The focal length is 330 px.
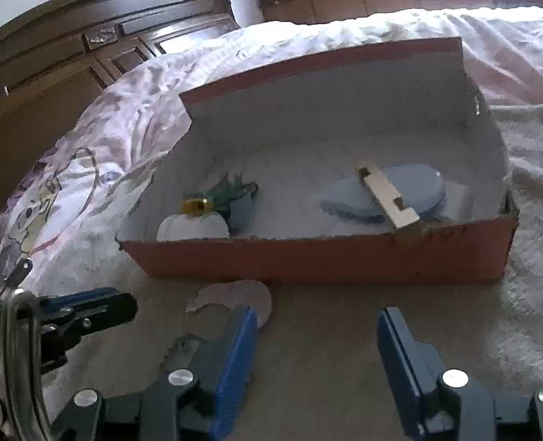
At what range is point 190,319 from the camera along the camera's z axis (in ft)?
0.75

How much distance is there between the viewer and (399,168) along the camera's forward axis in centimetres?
19.4

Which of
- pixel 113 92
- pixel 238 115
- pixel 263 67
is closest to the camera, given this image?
pixel 263 67

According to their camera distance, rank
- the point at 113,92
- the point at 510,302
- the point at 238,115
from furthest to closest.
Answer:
the point at 113,92, the point at 238,115, the point at 510,302

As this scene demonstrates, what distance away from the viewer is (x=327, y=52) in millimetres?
250

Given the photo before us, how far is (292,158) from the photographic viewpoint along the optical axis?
317mm

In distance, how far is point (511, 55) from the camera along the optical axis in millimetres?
304

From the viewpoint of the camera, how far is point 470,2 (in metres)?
1.55

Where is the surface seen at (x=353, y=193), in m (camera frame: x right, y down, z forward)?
(0.050, -0.017, 0.200)

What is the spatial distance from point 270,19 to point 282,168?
2428 mm

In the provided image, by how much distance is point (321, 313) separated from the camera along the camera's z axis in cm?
19.0

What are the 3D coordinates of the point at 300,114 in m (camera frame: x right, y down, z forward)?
(0.026, -0.102, 0.307)

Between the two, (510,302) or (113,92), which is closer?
(510,302)

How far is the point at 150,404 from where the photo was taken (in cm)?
6.7

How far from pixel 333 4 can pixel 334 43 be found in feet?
6.41

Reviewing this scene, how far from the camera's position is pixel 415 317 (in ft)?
0.54

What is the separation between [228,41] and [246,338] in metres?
1.13

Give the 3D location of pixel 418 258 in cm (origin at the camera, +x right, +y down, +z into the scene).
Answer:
(7.5, 1.9, 15.8)

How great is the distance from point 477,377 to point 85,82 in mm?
1280

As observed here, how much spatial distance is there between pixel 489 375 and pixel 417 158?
18.1cm

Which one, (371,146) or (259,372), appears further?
(371,146)

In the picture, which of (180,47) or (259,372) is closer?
(259,372)

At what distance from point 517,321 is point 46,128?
1.16 m
